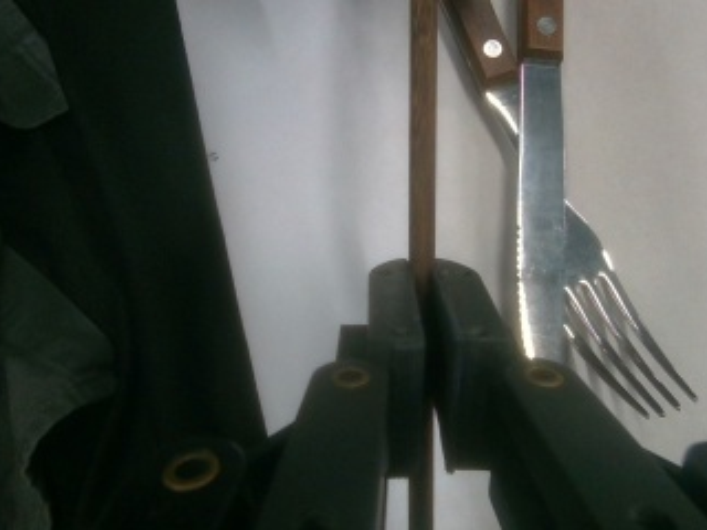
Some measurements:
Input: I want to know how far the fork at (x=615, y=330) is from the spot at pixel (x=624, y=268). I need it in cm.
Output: approximately 1.9 centimetres
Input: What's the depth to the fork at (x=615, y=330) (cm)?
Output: approximately 14.1 centimetres
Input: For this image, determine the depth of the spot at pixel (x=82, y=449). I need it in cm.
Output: approximately 19.0 centimetres
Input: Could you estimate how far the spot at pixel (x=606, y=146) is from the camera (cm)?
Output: approximately 14.8 centimetres
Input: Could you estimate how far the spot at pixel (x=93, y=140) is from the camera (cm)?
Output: approximately 20.5 centimetres
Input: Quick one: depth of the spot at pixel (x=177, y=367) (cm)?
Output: approximately 19.2 centimetres
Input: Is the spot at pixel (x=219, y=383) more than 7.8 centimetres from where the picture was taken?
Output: yes
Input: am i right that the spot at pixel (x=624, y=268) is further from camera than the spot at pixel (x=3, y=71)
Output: no
